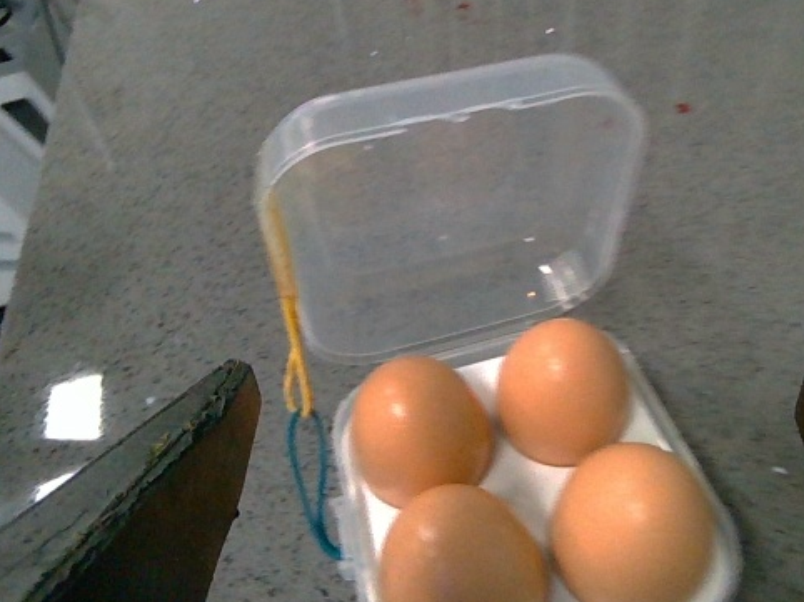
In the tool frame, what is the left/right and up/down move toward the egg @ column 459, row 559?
0.9 centimetres to the left, 7.4 centimetres down.

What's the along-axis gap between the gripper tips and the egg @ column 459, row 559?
2.0 centimetres.

